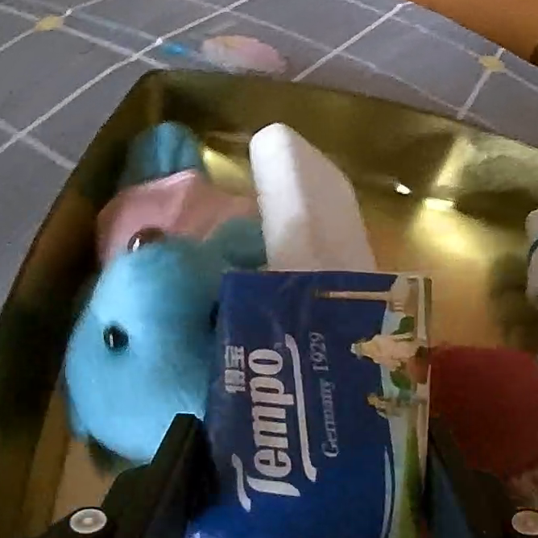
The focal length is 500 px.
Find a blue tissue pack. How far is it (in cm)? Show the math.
Location: (317, 396)
Edge pixels: (206, 414), (426, 431)
Span in the image = √((426 − 206)² + (431 − 414)²) = 221 px
Real span ≈ 4.8 cm
Depth = focal length × real span / span in the image = 500 × 4.8 / 221 = 10.9 cm
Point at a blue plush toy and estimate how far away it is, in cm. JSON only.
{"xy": [138, 360], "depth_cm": 13.0}
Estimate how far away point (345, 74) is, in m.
0.326
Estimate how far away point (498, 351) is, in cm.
17.2
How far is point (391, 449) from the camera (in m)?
0.100
